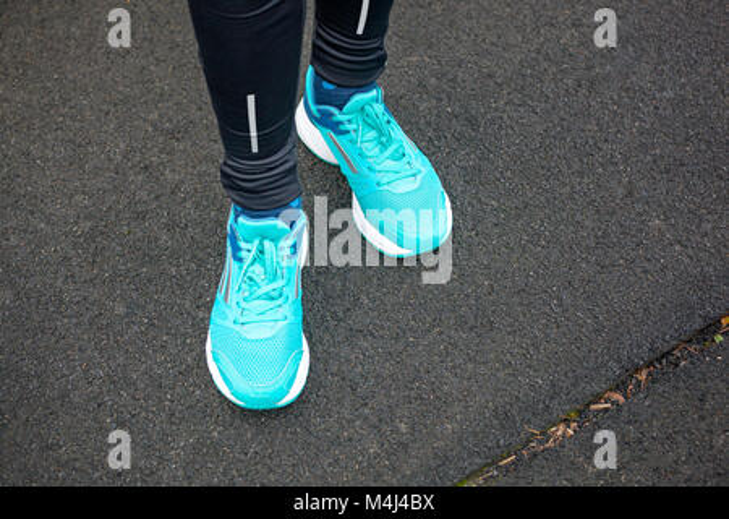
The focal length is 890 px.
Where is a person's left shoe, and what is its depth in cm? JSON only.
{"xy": [378, 171], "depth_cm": 92.1}
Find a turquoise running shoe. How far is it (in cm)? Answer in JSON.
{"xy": [261, 312], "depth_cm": 85.4}
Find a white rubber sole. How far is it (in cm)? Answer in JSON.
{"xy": [298, 372], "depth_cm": 86.0}
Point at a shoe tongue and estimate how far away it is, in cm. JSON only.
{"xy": [263, 229], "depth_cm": 83.0}
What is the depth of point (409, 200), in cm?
92.3
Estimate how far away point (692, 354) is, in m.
0.899
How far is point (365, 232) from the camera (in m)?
0.947
